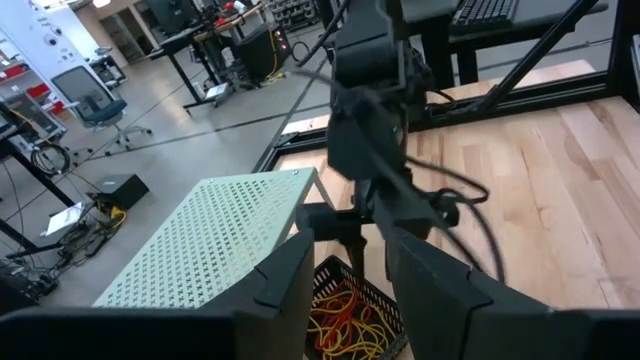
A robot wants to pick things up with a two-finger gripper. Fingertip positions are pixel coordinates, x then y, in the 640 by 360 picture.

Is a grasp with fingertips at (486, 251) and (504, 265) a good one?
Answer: No

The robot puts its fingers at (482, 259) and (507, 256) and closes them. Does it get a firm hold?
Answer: Yes

